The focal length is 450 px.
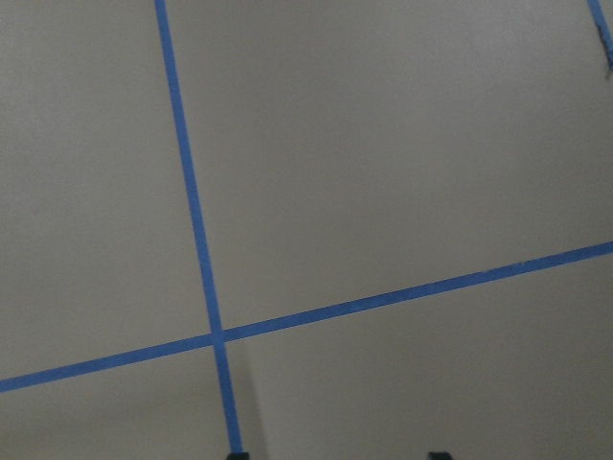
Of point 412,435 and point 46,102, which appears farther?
point 46,102

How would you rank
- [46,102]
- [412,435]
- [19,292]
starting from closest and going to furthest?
[412,435], [19,292], [46,102]

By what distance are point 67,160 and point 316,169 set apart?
228 millimetres

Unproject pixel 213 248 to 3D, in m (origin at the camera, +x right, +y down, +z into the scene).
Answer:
(-0.082, 0.014, 0.391)

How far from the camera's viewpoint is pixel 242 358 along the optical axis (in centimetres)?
37.6

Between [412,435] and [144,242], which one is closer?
[412,435]

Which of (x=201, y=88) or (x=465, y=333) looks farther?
(x=201, y=88)

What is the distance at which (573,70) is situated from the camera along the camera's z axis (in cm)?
40.9

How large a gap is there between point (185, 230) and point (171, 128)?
0.096 meters

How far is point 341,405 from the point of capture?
0.368 meters

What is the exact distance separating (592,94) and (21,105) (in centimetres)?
52.8

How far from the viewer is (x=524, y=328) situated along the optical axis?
0.375m

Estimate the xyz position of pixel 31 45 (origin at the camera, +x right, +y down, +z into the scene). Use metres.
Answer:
(-0.265, -0.180, 0.426)

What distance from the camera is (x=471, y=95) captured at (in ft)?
1.336

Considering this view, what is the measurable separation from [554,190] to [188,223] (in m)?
0.324

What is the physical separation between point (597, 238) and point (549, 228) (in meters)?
0.042

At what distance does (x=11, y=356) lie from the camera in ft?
1.248

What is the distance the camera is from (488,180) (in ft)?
1.295

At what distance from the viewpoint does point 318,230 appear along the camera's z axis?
39.1cm

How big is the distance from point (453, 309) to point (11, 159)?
1.372 feet

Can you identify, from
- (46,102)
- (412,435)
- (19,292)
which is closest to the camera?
(412,435)

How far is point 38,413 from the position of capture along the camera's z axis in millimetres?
373

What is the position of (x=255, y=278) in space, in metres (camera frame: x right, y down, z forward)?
(-0.045, 0.040, 0.386)
